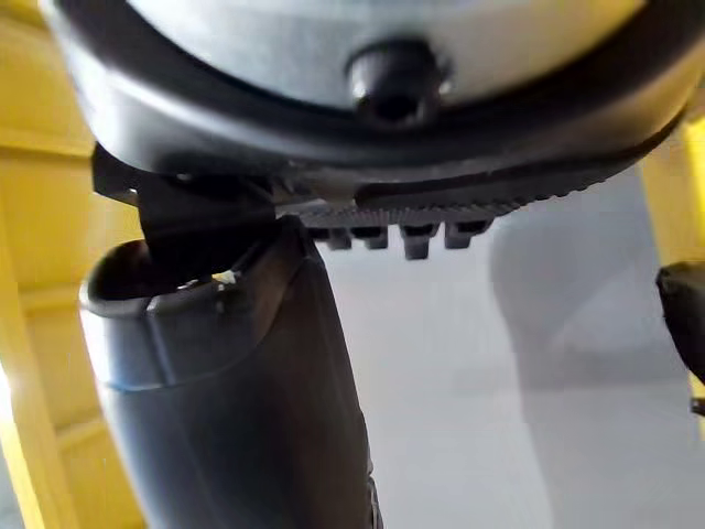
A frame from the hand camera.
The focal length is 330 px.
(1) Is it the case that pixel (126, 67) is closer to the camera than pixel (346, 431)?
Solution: Yes
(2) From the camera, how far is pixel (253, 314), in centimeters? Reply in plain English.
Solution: Roughly 6.2 cm.
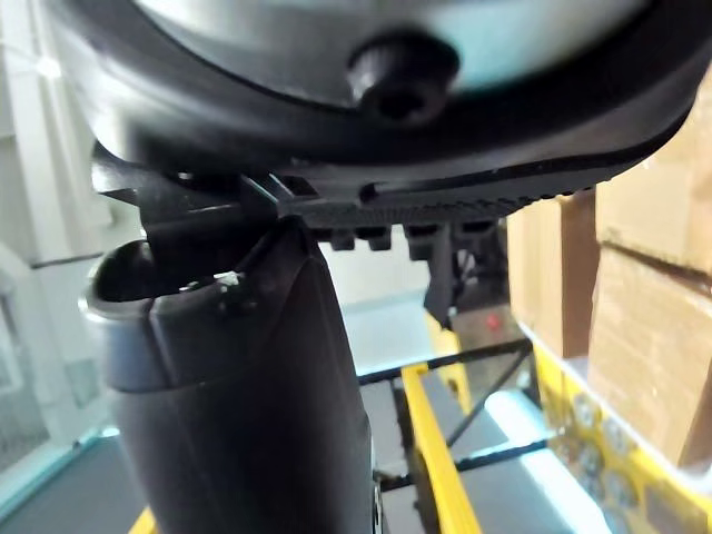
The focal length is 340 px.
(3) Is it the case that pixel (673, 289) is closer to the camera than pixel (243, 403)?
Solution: No
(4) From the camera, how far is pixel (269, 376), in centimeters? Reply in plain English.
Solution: Roughly 6.6 cm.
